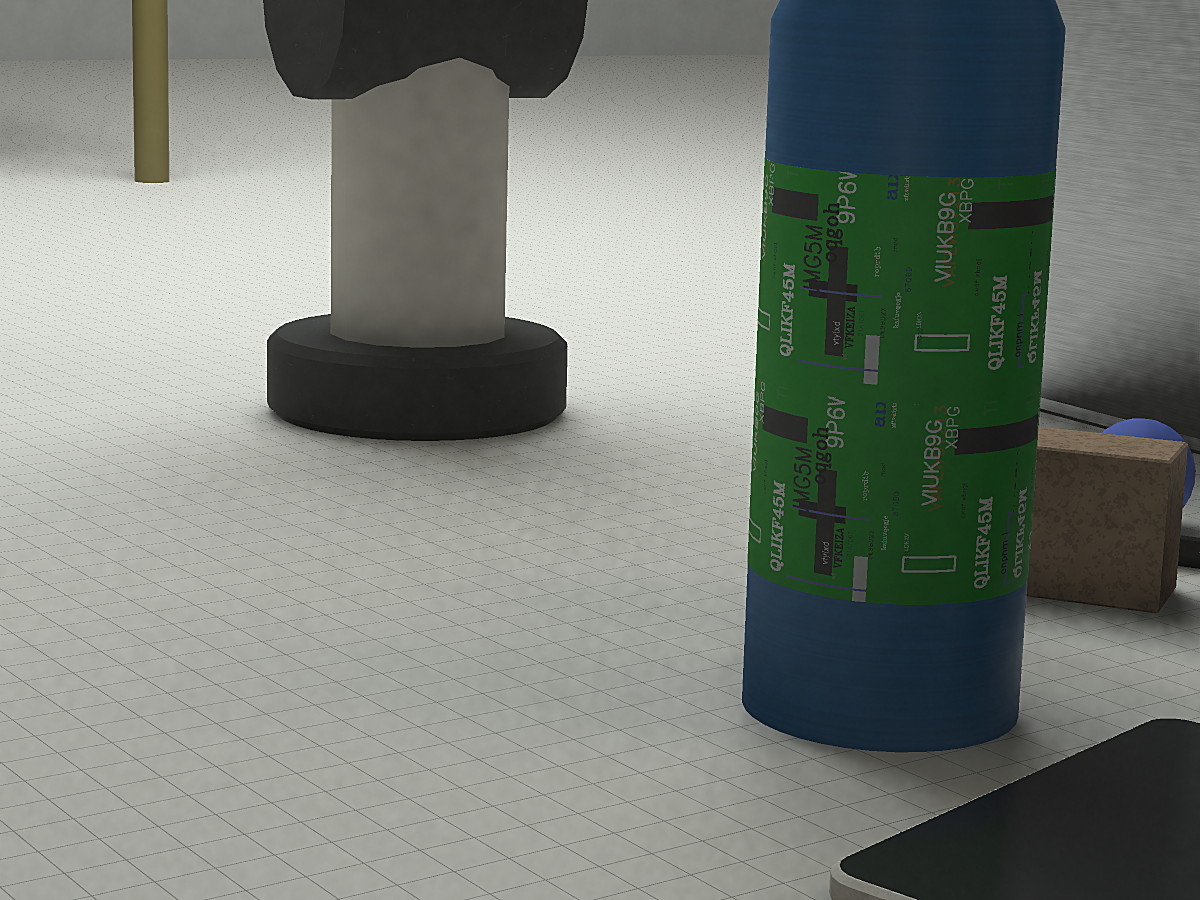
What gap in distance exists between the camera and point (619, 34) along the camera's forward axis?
4063 mm

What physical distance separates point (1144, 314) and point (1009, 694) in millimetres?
383

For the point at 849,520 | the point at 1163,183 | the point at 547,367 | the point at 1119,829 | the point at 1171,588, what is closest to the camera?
the point at 1119,829

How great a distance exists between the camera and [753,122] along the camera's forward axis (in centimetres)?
269.3

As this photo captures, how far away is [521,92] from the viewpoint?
1.008 metres

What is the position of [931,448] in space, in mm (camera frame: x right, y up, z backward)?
(84, 0, -601)

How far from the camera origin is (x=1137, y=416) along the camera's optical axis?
101.6 cm

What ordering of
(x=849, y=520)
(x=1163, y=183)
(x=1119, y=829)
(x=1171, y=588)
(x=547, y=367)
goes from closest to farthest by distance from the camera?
(x=1119, y=829) < (x=849, y=520) < (x=1171, y=588) < (x=1163, y=183) < (x=547, y=367)

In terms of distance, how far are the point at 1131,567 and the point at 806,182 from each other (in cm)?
22.0

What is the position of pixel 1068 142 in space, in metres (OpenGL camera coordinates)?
(0.191, 0.125, -0.963)

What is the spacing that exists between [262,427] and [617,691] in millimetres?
371

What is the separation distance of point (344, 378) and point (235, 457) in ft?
0.203

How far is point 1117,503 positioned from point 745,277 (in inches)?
28.85

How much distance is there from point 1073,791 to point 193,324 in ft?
2.499

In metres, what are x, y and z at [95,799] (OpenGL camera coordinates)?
(-0.121, -0.084, -0.569)

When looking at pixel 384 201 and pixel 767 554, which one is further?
pixel 384 201

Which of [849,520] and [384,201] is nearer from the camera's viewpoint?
[849,520]

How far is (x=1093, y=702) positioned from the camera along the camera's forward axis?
663mm

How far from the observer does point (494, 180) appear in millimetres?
995

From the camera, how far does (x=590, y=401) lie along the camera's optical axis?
3.503ft

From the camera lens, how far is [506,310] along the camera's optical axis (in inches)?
51.80

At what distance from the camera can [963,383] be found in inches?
23.57

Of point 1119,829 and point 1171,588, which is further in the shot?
point 1171,588
